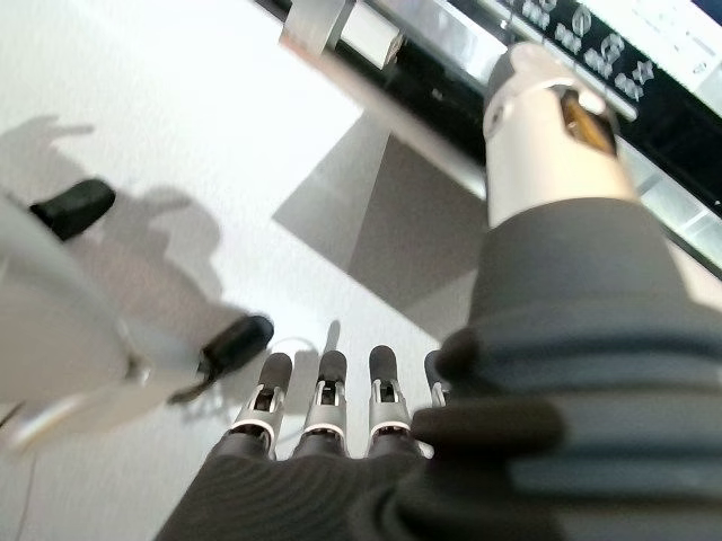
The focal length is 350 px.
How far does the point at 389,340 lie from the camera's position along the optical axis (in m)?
0.599

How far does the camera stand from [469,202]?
658 millimetres

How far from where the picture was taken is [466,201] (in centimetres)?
65.7

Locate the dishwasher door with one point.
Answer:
(632, 68)
